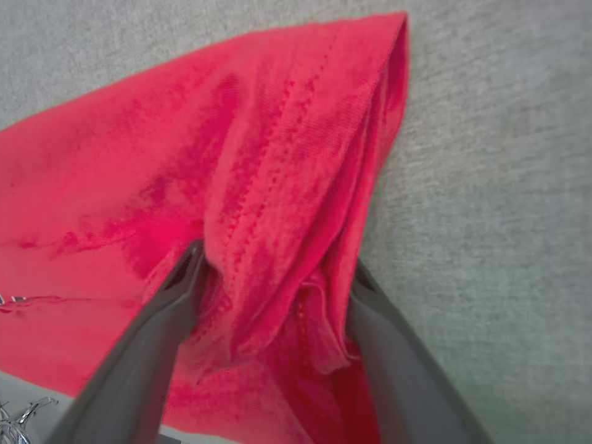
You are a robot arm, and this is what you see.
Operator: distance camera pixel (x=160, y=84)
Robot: approximately 9.7 cm
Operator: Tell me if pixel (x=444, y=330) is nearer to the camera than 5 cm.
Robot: no
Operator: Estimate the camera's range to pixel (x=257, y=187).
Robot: approximately 8.1 cm
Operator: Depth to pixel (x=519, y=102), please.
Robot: approximately 7.4 cm
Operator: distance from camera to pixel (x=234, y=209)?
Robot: approximately 8.4 cm
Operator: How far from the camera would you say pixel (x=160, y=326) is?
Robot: approximately 6.8 cm
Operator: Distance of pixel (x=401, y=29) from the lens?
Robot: approximately 7.5 cm
